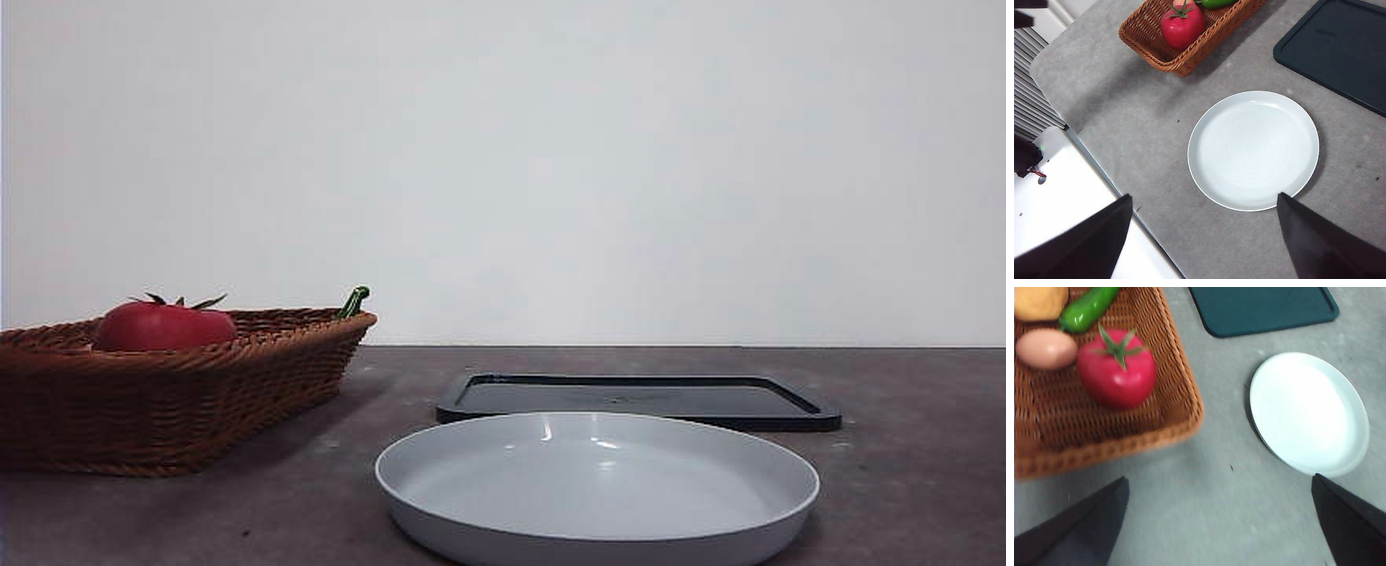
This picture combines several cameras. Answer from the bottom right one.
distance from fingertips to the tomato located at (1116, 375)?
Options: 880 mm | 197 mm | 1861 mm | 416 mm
197 mm
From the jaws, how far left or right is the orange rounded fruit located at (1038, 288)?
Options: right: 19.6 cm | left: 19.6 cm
left: 19.6 cm
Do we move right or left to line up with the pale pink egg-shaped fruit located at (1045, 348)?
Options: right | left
left
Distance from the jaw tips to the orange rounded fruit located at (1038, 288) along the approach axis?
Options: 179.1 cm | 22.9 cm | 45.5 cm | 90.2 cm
22.9 cm
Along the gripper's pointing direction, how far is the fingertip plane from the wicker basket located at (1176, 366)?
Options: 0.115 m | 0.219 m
0.219 m
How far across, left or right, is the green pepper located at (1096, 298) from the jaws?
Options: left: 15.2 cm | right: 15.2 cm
left: 15.2 cm
